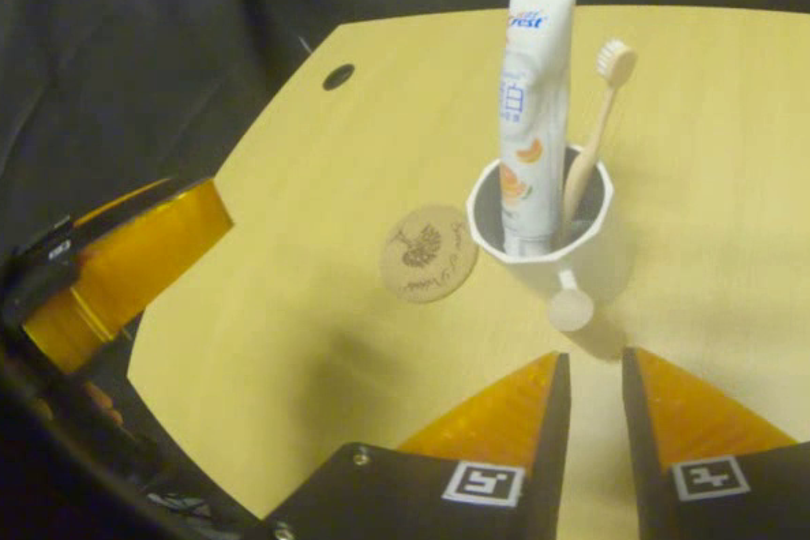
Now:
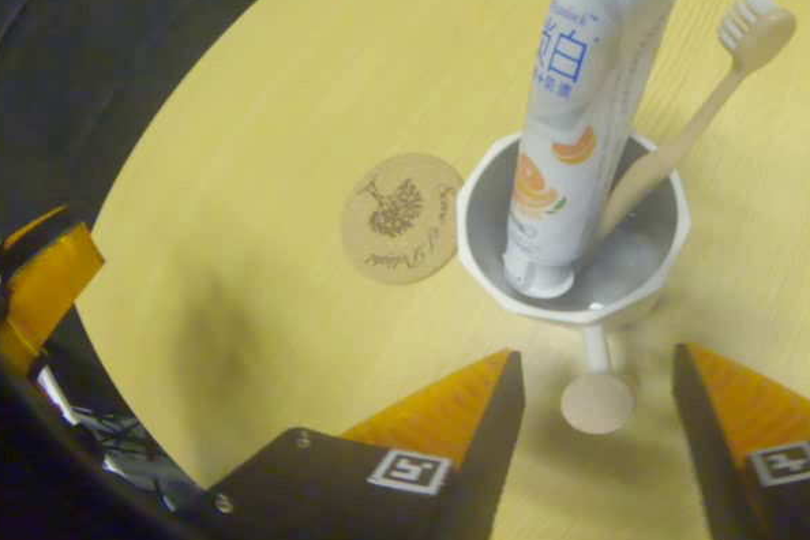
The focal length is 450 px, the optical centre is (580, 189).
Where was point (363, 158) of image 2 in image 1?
[390, 217]
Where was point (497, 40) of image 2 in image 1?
[476, 113]
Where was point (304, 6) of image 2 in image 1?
[310, 109]
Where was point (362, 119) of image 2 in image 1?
[382, 188]
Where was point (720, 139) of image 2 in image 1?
[658, 152]
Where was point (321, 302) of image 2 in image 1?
[373, 328]
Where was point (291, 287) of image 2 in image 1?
[346, 322]
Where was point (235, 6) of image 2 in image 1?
[234, 117]
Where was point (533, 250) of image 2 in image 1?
[520, 229]
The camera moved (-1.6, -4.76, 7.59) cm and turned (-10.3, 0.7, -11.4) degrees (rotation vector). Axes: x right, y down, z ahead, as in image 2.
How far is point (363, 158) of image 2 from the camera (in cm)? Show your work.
Same point in image 1: (390, 217)
Lens distortion: too large to triangulate
Estimated depth ≈ 28.4 cm
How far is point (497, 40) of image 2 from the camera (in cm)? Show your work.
Same point in image 1: (476, 113)
Lens distortion: too large to triangulate
Estimated depth ≈ 33.0 cm
